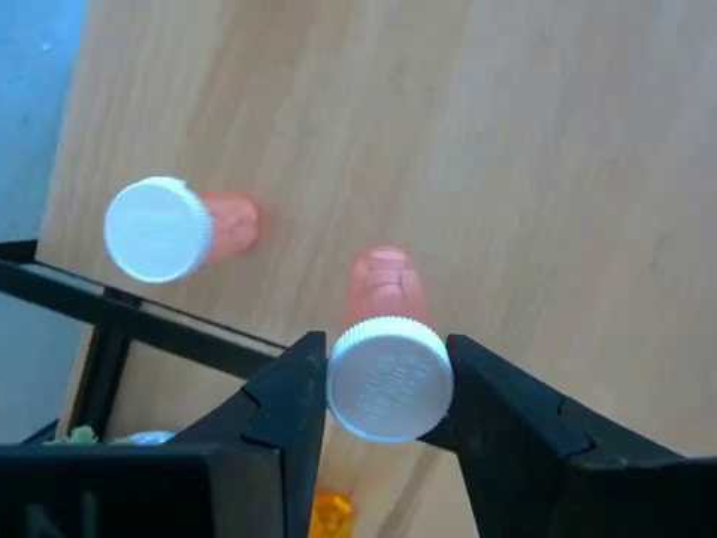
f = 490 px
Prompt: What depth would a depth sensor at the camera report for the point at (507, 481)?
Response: 7.4 cm

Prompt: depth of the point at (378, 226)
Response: 17.7 cm

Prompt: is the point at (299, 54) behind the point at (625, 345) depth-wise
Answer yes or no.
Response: no

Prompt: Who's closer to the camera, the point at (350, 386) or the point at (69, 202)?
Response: the point at (350, 386)

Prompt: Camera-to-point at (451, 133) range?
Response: 17.1 cm

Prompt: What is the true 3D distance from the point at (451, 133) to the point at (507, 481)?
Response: 12.7 cm

